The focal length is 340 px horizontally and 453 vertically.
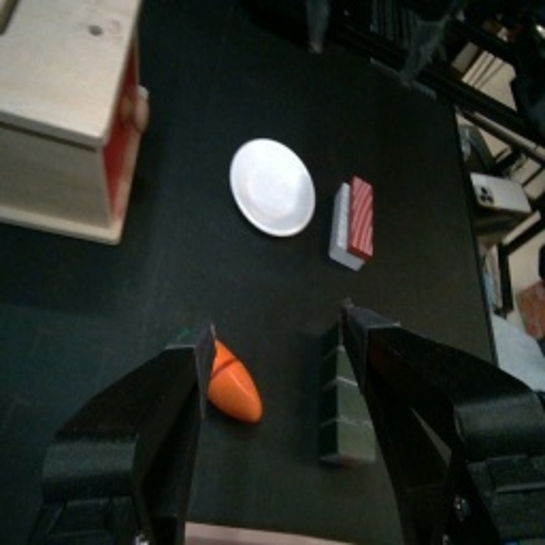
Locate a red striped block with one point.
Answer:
[354,222]

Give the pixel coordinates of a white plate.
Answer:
(273,186)

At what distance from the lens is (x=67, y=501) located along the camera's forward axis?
0.07 m

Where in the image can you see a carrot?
[233, 384]

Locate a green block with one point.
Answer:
(341, 394)

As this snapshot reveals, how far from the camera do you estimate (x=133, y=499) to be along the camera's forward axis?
0.07 m
